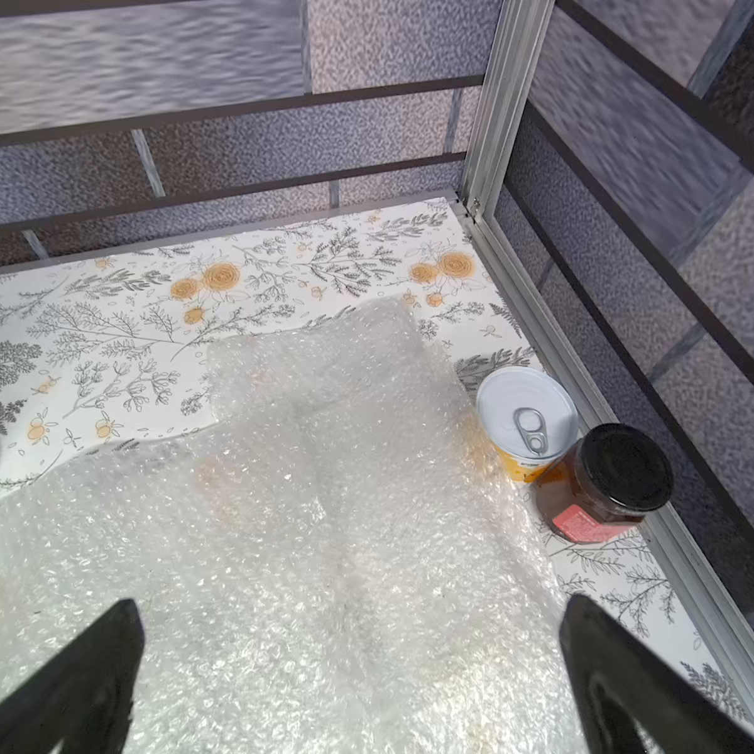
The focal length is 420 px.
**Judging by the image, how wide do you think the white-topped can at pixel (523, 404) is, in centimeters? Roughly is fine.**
Roughly 7 cm

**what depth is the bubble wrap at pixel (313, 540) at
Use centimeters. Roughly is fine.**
Roughly 31 cm

